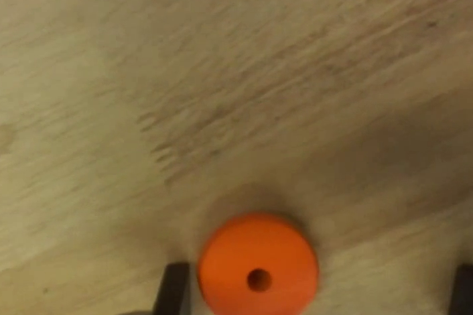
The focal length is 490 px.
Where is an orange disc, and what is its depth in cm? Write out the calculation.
Location: (258, 270)
Opposite edges: (216, 231), (299, 314)
Size in the image = √((299 − 216)² + (314 − 231)²) = 117 px
True size ≈ 3.6 cm
Depth = focal length × true size ÷ size in the image = 490 × 3.6 ÷ 117 = 15.1 cm
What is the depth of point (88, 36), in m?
0.14
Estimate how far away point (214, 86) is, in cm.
14.1
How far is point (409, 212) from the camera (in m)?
0.15
